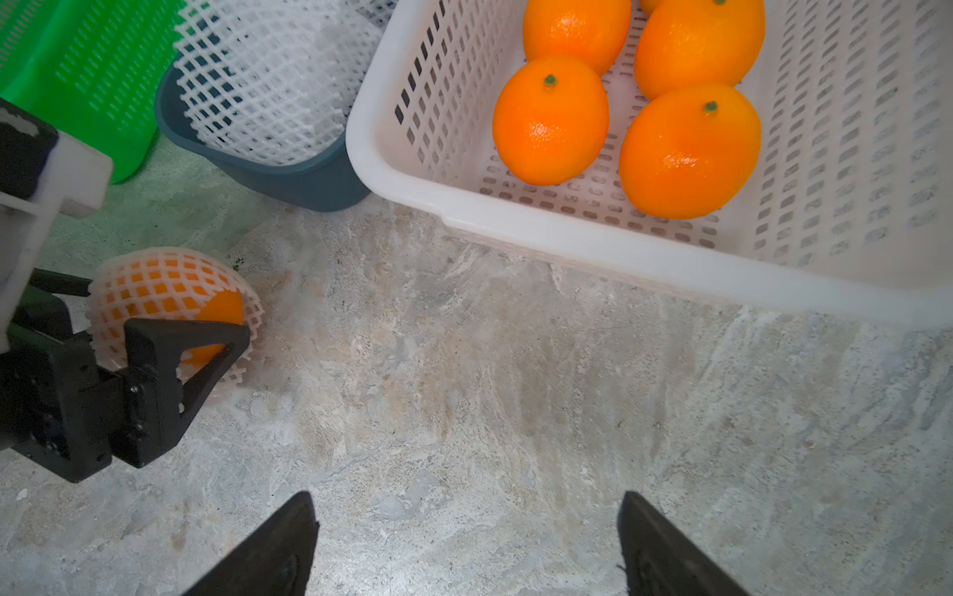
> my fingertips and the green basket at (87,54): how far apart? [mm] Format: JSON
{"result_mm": 407}
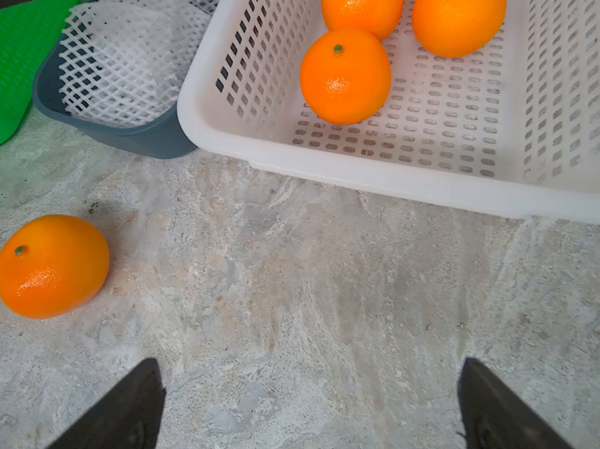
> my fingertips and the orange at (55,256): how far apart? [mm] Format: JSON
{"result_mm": 245}
